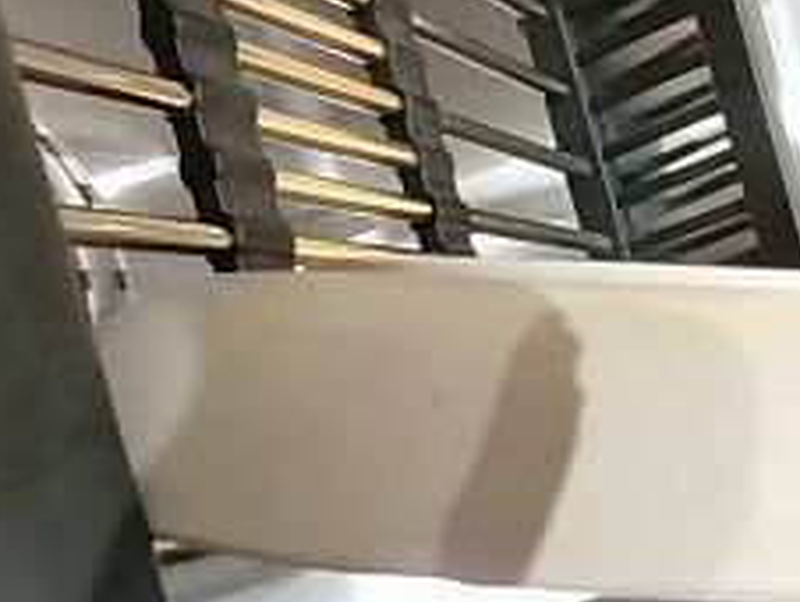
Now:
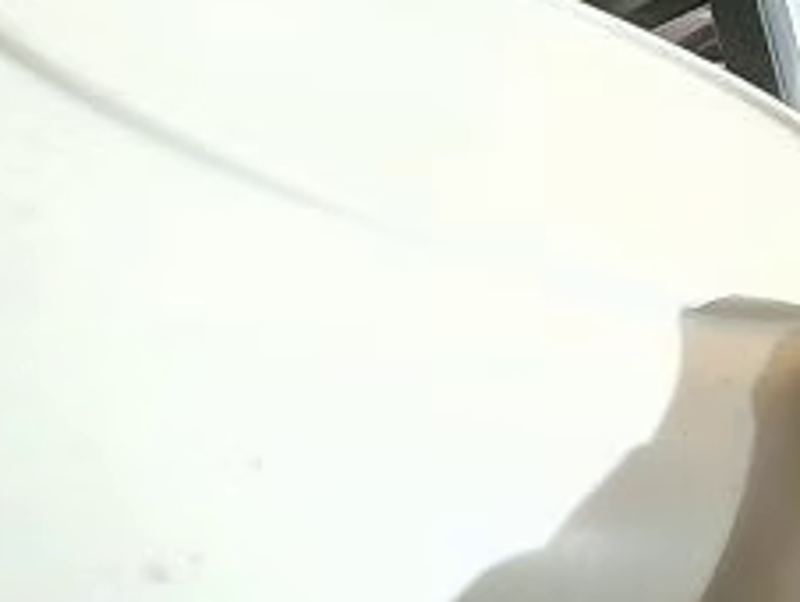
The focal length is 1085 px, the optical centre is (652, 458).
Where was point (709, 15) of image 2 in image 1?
[695, 26]
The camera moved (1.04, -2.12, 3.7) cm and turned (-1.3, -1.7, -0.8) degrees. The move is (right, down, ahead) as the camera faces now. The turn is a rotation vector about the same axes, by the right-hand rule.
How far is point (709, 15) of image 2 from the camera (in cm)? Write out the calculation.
Match in image 1: (695, 26)
Lens distortion: small
Corrected for the turn = (695, 26) rotated by (1.3, 1.7, 0.8) degrees = (734, -3)
Shift in x = 734 - 709 = 25 px
Pixels from centre = 734 - 652 = 82 px
Depth = (focal length * move right - pixels from centre * move ahead) / shift = (1085 * 1.04 - 82 * 3.7) / 25 = (1128.4 - 303.4) / 25 = 825 / 25 = 33.0 cm
